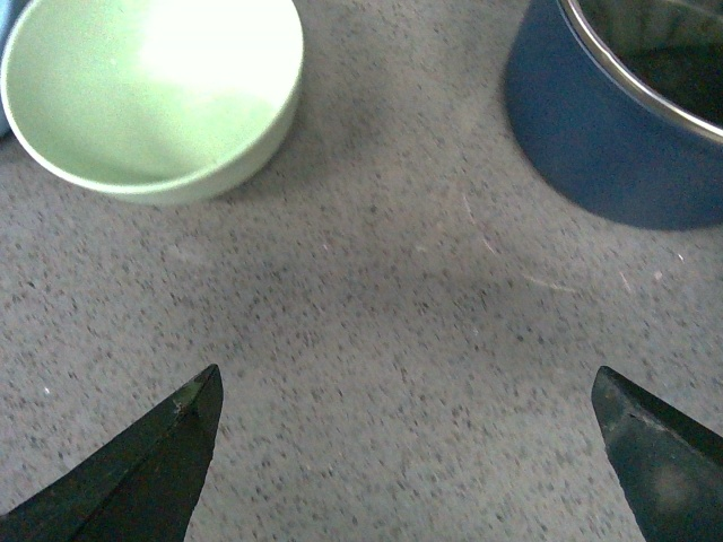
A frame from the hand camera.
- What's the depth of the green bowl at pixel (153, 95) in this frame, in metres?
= 0.256
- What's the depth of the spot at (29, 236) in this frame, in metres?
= 0.239
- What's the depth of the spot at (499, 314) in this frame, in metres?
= 0.223
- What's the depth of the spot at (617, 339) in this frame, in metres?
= 0.219
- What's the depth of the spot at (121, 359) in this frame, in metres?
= 0.221
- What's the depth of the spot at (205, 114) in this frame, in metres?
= 0.256
